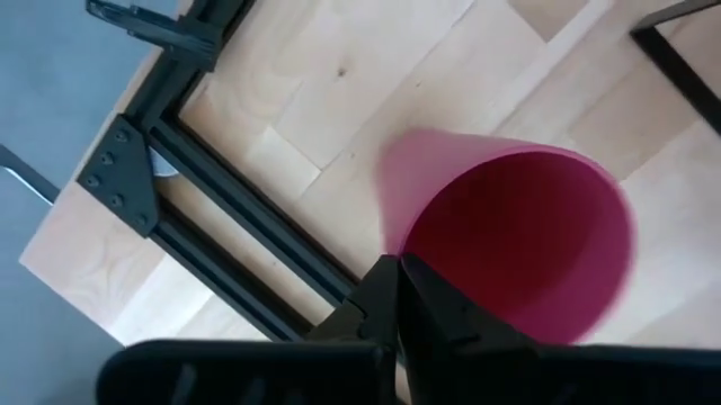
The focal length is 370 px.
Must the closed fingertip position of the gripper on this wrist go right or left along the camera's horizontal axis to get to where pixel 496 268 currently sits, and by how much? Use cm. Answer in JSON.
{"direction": "right", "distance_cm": 4.3}

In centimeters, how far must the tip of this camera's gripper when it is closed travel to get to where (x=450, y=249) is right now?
5.9

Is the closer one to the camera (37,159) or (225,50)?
(225,50)

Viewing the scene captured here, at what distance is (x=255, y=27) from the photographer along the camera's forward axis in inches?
8.59

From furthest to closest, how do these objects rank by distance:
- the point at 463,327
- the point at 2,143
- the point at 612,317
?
the point at 2,143 → the point at 612,317 → the point at 463,327

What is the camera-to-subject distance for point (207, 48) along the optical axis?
0.636 feet

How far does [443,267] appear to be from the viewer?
0.151 m

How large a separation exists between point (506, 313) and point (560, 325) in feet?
0.059

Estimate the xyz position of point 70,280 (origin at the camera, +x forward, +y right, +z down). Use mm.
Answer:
(286, -232, 58)

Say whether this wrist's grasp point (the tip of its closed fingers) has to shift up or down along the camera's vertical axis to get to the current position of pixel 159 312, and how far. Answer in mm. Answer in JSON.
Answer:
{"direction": "down", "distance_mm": 64}

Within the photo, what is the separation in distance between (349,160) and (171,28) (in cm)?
12.0

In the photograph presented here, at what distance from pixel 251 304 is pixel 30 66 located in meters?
1.113

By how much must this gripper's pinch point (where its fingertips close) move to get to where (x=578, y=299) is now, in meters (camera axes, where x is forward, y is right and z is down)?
(0.007, 0.059, 0.011)

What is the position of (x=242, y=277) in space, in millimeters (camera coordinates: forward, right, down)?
(256, -85, 50)

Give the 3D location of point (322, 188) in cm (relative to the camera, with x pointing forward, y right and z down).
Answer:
(24.3, -2.7, -1.2)

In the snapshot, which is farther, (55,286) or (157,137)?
(55,286)

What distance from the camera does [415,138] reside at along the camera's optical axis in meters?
0.223

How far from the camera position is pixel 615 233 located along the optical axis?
0.361ft

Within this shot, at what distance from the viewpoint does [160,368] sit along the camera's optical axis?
3.4 centimetres

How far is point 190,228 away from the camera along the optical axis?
9.97 inches

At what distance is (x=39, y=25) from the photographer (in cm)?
89.3

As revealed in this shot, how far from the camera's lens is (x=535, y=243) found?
136 mm

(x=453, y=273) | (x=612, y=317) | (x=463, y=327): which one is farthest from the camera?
(x=612, y=317)

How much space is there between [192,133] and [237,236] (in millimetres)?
76

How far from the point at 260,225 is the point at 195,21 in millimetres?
122

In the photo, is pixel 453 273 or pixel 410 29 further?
pixel 410 29

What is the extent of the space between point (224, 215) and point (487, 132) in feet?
0.595
